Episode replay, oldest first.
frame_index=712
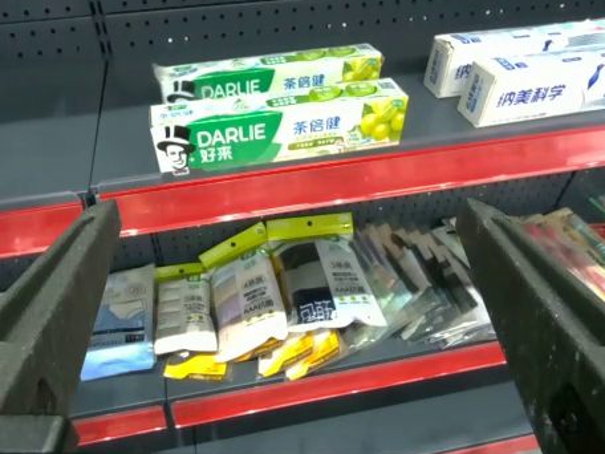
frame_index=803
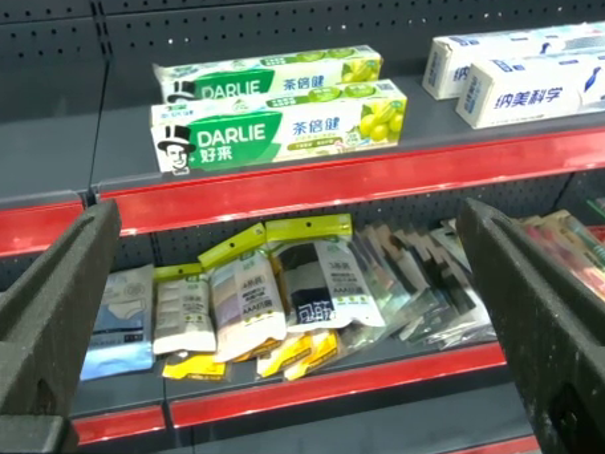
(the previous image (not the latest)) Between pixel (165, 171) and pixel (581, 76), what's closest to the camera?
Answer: Pixel (165, 171) is closest.
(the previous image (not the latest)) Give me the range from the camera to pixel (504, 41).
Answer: 0.493 m.
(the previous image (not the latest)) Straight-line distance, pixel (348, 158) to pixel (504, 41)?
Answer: My estimate is 0.234 m.
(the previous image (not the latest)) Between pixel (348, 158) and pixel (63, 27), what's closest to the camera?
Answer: Pixel (348, 158) is closer.
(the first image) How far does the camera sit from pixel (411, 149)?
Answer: I'd say 0.429 m.
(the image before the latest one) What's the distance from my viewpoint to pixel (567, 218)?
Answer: About 1.023 m from the camera.
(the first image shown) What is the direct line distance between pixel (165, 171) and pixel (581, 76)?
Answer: Straight line: 0.414 m.
